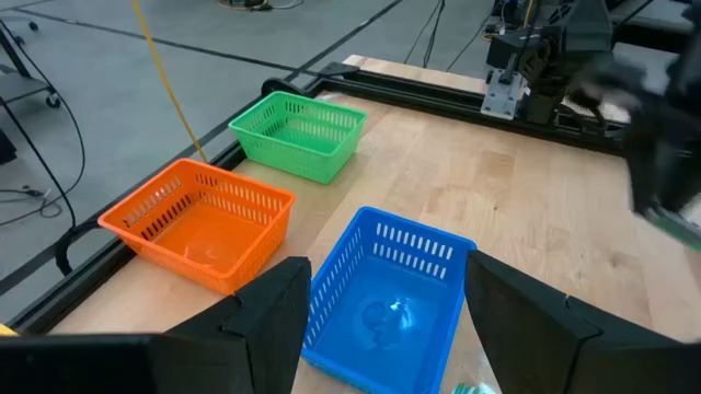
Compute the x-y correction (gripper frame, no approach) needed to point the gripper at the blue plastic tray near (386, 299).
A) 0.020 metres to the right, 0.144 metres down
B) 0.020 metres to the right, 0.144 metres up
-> A
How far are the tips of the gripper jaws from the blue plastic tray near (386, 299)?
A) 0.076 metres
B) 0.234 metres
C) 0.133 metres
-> B
